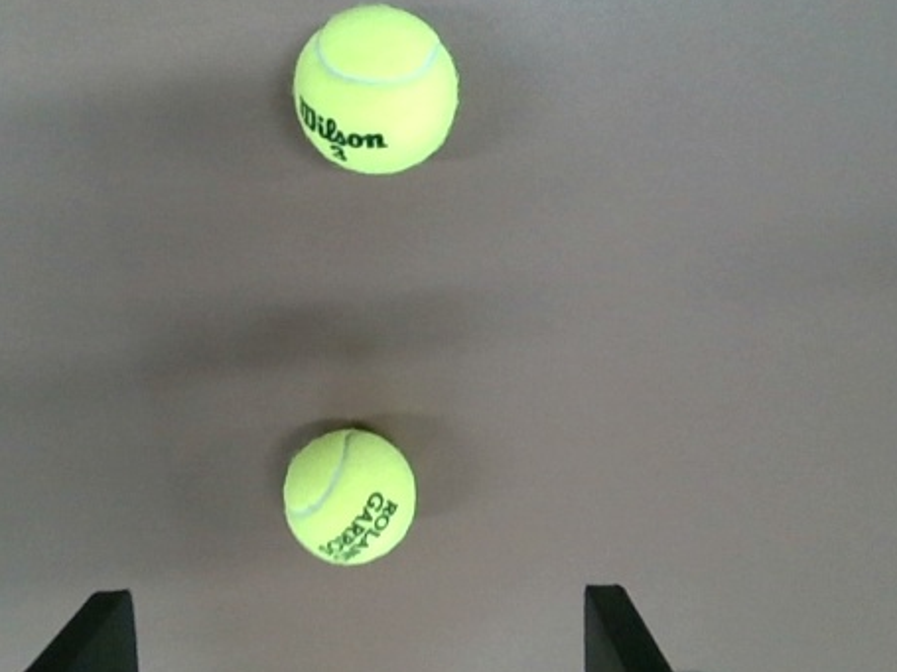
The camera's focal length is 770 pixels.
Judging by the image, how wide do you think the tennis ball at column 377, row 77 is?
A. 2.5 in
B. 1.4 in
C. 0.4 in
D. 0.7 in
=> A.
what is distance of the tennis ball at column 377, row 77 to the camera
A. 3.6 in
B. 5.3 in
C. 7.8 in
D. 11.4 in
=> D.
